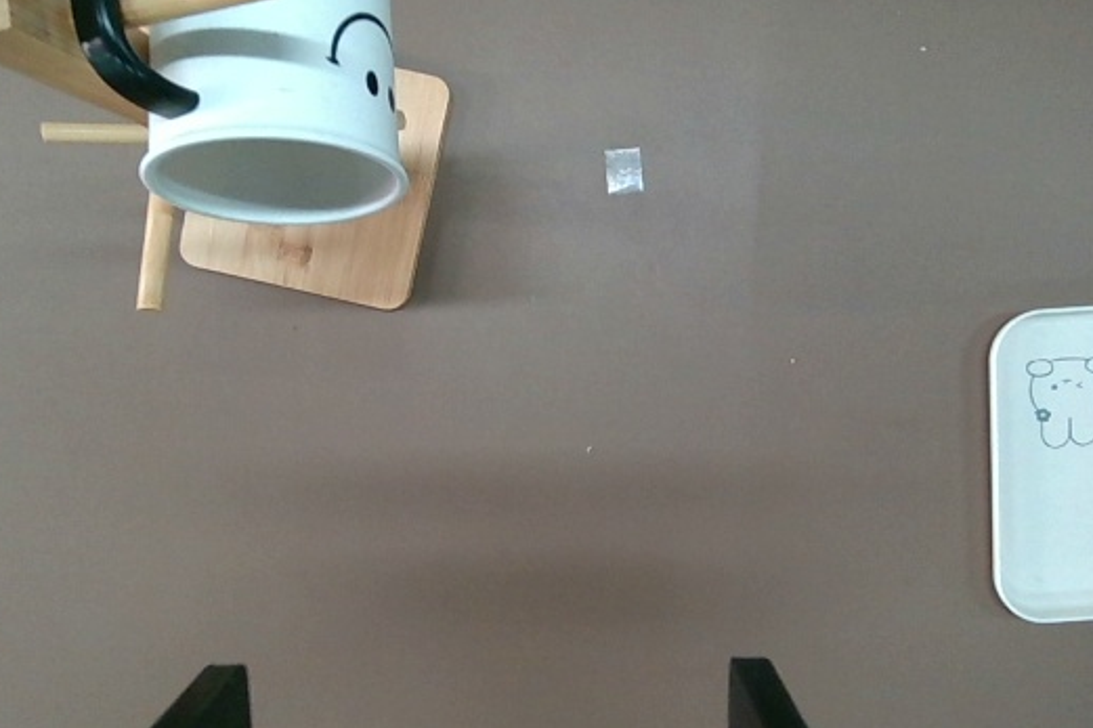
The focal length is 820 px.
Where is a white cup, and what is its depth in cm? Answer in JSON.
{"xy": [267, 95], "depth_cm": 26.6}
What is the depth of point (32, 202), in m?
0.57
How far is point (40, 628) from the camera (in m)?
0.59
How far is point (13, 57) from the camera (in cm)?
24.8
